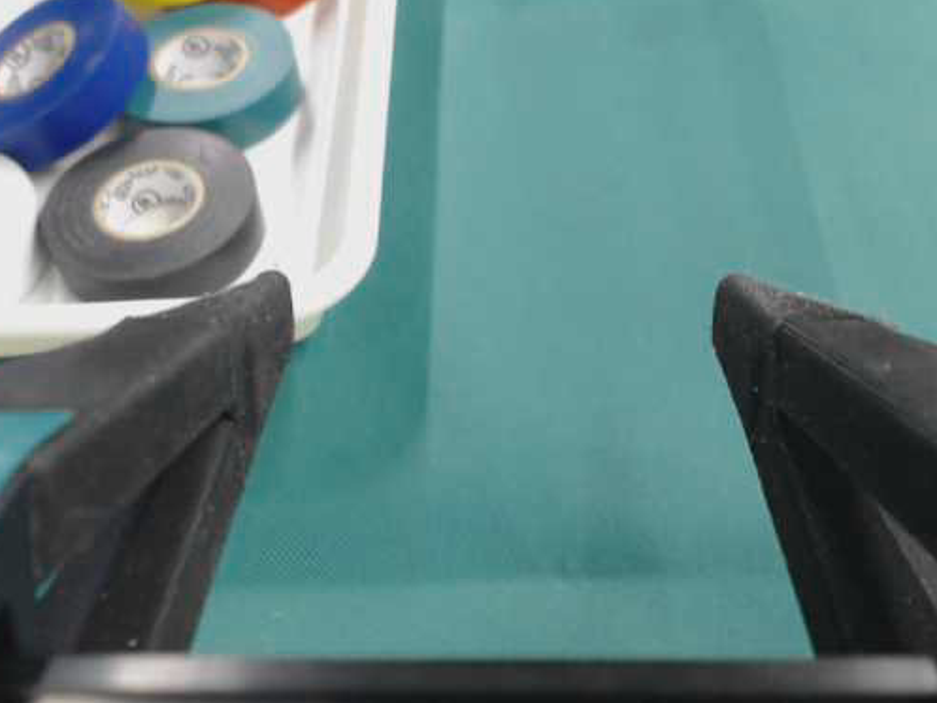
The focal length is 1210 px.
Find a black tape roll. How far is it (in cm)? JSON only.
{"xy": [153, 215], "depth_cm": 42.7}
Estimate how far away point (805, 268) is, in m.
0.398
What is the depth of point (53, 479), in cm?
9.8
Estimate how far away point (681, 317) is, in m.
0.387
